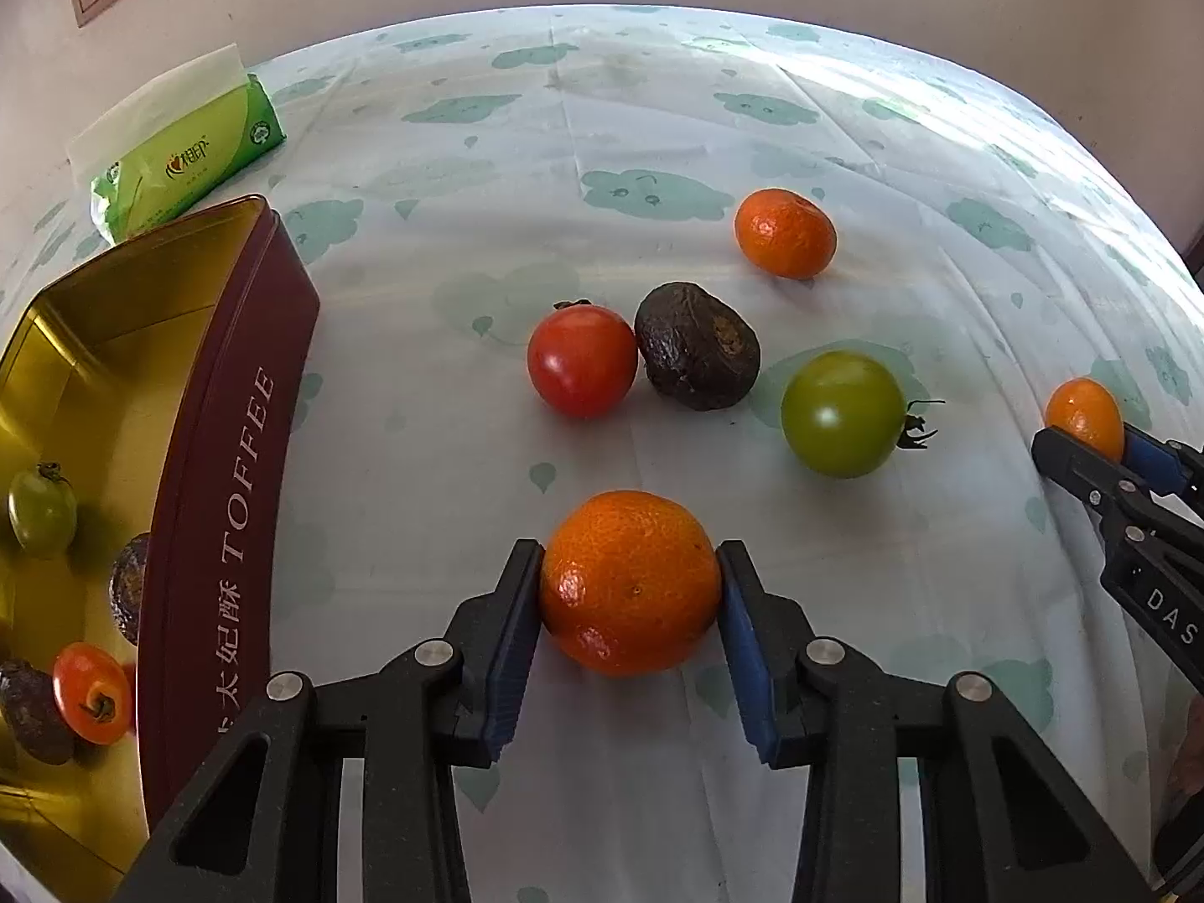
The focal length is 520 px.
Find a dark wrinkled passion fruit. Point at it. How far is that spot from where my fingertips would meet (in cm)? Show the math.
Where the fingertips would meet: pixel (629, 557), depth ~ 13.1 cm
Dark wrinkled passion fruit: pixel (701, 354), depth ~ 13.6 cm
Forward = object depth - fingertip depth = 13.6 - 13.1 = 0.5 cm
Right of the fingertips ~ 1.9 cm
Down from the fingertips ~ -5.3 cm
Straight-line distance = sqrt(forward**2 + right**2 + down**2) = sqrt(0.5**2 + 1.9**2 + (-5.3)**2) = 5.7 cm
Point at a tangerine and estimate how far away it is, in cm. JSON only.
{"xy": [631, 584], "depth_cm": 9.6}
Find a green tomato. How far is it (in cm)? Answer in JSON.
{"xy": [845, 407], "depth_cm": 12.3}
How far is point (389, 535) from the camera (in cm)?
12.9
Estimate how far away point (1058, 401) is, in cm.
14.6
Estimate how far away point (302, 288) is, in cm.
15.5
